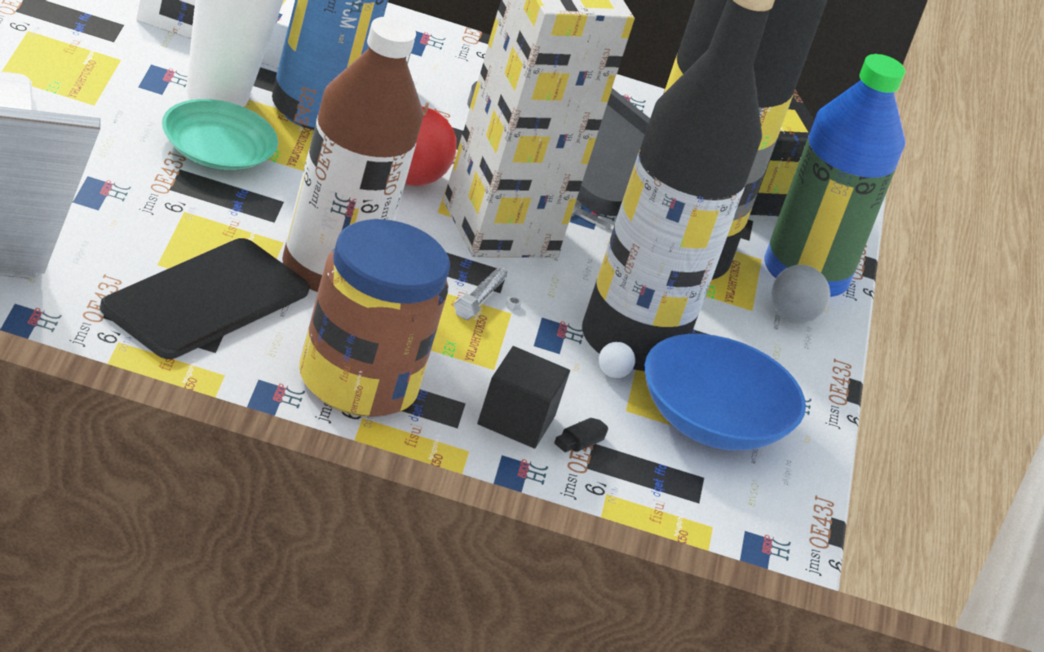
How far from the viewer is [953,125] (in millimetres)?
3801

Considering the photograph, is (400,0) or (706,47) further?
(400,0)

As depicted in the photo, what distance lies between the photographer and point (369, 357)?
189.5 centimetres

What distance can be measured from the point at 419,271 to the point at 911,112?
6.596 feet

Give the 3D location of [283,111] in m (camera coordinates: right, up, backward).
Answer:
(-0.178, 0.160, -2.189)

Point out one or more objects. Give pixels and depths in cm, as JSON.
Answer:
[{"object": "ball", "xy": [800, 293], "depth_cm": 212.2}]

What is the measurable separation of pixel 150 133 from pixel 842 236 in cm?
51.2

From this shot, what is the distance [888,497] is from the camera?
3113 millimetres

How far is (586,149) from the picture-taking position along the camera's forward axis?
2.082m

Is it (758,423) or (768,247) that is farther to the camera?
(768,247)

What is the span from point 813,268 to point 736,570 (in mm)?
846

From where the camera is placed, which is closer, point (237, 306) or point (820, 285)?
point (237, 306)

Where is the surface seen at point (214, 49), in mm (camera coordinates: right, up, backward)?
(-225, 203, -2147)

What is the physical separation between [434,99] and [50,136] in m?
0.545

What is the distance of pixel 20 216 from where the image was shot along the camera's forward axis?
1.875m

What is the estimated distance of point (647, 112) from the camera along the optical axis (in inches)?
92.08

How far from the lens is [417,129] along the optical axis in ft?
6.479

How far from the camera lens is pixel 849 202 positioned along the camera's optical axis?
2137 millimetres
